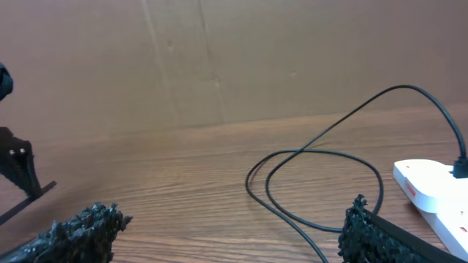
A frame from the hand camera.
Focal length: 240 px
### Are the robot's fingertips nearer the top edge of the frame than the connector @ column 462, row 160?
No.

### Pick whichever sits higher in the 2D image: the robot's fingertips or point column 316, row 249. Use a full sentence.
The robot's fingertips are higher in the 2D image.

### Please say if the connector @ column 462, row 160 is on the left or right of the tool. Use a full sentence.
In the photo, the connector @ column 462, row 160 is found to the right of the gripper.

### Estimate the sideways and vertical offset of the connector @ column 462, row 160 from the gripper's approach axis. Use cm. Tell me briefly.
Go 24.1 cm to the right and 6.0 cm down.

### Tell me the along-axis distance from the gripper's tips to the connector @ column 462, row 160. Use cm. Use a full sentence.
Ignoring sideways offset, the connector @ column 462, row 160 is ahead of the fingertips along the approach axis by 14.2 cm.

